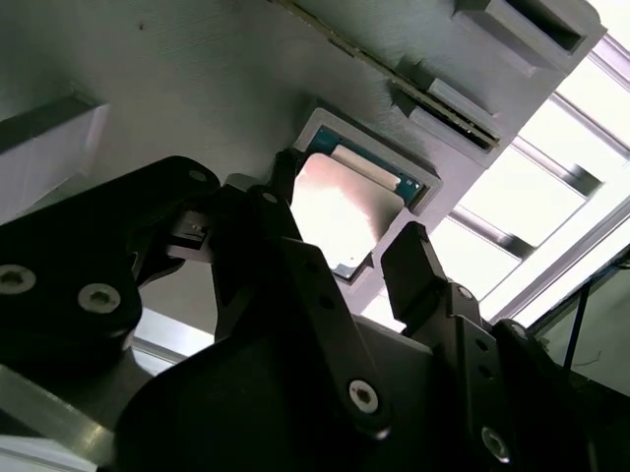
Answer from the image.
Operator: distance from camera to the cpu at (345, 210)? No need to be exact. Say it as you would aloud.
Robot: one hundred fifty-three millimetres
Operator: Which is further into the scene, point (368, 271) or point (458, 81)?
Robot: point (368, 271)
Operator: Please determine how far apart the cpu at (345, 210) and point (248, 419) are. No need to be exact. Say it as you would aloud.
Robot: one hundred three millimetres
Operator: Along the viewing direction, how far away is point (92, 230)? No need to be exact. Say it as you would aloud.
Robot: seventy-seven millimetres
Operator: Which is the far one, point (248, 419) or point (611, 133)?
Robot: point (611, 133)
